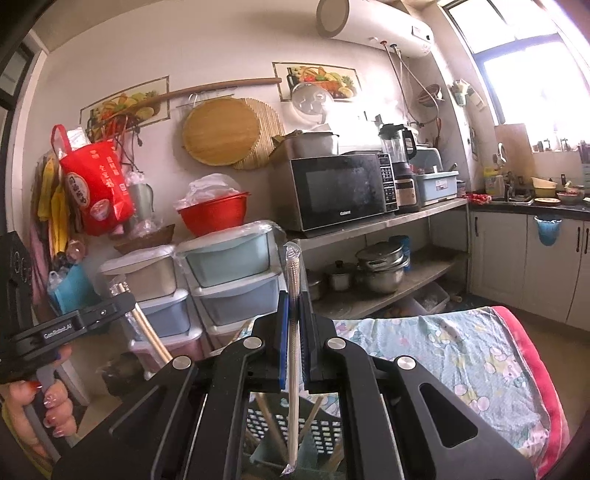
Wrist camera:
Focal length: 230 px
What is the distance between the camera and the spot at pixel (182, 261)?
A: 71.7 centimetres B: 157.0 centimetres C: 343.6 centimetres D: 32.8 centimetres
A
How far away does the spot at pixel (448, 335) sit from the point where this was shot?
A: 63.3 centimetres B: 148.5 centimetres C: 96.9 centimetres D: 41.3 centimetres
D
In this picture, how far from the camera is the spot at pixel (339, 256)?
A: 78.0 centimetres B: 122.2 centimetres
B
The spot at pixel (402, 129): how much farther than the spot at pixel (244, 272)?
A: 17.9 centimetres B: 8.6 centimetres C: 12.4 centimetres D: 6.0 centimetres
C
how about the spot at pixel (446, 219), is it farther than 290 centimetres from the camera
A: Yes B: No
B
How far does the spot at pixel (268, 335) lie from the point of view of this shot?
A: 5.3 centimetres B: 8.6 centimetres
B
